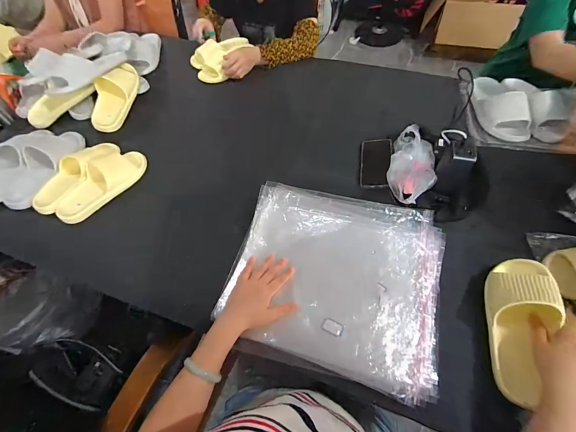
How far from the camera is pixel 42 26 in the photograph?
55.57 inches

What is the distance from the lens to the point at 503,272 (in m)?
0.530

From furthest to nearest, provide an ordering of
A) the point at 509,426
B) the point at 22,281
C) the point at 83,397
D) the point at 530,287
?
the point at 22,281
the point at 83,397
the point at 530,287
the point at 509,426

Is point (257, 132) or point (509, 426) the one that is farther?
point (257, 132)

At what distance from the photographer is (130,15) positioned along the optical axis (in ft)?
4.734

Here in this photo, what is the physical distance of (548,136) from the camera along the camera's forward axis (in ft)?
2.418

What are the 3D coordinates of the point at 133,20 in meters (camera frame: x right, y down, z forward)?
(-0.817, -1.037, 1.456)

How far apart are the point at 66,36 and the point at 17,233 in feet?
3.538

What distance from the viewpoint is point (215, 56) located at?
3.216 ft

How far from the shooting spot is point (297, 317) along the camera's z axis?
52.4 cm

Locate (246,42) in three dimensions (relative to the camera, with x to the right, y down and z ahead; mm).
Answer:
(-163, -683, 1077)

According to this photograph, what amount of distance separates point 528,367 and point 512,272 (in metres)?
0.168

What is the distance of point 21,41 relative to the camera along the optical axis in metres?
1.277

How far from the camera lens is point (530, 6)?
2.704 ft

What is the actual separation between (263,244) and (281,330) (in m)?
0.180

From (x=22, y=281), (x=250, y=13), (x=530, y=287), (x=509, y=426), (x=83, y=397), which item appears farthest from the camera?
(x=250, y=13)

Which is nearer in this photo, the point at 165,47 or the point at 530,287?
the point at 530,287

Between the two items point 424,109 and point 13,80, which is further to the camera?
point 13,80

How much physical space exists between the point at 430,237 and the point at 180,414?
0.554m

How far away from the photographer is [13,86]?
0.951 m

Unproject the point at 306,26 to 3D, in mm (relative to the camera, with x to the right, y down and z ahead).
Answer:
(67, -695, 1007)

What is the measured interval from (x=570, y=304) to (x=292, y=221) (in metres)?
0.559

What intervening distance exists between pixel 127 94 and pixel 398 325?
100.1 cm
